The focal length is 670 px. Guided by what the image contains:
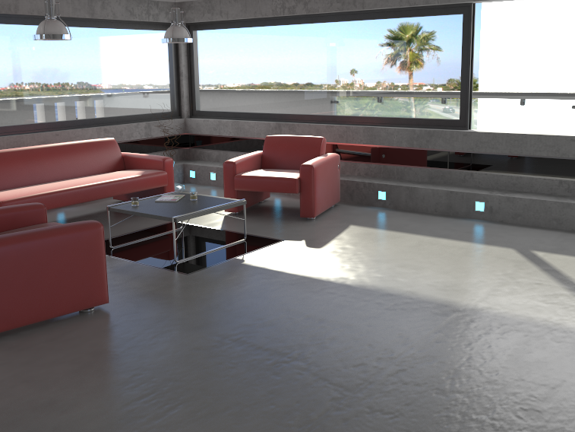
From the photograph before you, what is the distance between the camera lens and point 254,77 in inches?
397

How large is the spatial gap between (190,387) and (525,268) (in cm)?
340

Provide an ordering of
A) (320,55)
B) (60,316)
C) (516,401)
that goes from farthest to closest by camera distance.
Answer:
(320,55) → (60,316) → (516,401)

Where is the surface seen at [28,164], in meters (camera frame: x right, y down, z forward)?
(-2.98, -0.59, 7.73)

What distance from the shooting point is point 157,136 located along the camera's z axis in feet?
34.1

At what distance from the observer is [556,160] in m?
7.52

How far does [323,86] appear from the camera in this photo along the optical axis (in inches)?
369

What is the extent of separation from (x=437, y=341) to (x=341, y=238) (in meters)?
2.72

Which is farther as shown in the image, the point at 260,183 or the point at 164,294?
the point at 260,183

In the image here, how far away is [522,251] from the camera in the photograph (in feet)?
21.1

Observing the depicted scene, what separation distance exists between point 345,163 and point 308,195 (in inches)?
63.2

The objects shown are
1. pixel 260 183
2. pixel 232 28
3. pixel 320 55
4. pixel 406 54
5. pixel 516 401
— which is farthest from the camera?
pixel 232 28

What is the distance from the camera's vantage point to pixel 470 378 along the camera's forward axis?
3.89 meters

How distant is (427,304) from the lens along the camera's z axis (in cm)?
507

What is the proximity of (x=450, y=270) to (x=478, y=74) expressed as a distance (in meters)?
19.4

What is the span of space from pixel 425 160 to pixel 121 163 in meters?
3.92

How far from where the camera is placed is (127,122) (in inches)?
393

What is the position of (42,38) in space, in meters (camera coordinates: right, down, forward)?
(-2.50, -1.81, 6.80)

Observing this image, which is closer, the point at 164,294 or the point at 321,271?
the point at 164,294

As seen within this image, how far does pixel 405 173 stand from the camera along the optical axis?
866 cm

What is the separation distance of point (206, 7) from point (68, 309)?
21.4ft

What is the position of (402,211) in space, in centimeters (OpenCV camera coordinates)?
(142, -6, 827)

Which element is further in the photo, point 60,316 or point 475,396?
point 60,316
